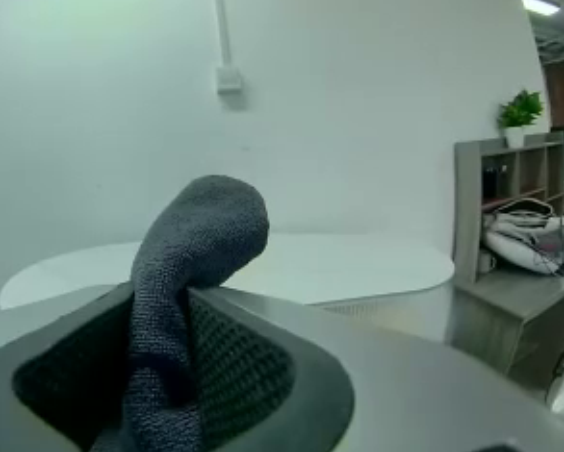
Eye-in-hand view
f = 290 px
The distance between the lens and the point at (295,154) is 45 inches.
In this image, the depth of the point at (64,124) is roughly 33 inches.
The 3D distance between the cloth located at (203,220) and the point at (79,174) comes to 42 inches.
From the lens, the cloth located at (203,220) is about 5 inches away.
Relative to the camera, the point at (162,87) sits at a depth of 36 inches.
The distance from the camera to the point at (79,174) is 35 inches.
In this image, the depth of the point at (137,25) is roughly 33 inches.
